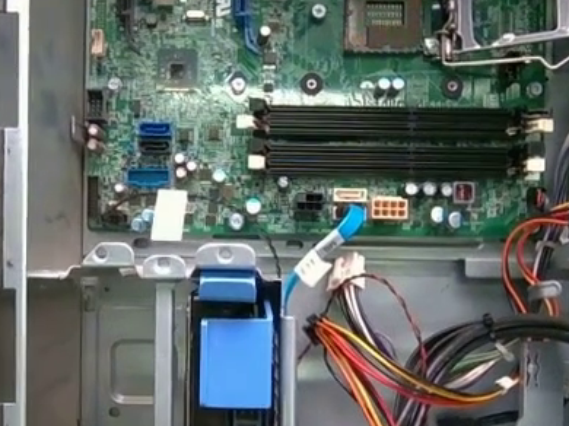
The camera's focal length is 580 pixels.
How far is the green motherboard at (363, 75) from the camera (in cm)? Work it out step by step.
Physical span ≈ 24.2 cm
Edge pixels: (88, 74), (545, 77)
Span in pixels = √((545 − 88)² + (77 − 74)²) = 457 px
Depth = focal length × physical span / span in pixels = 580 × 24.2 / 457 = 30.7 cm
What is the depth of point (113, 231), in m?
0.310
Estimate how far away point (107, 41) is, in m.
0.306
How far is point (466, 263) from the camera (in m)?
0.311
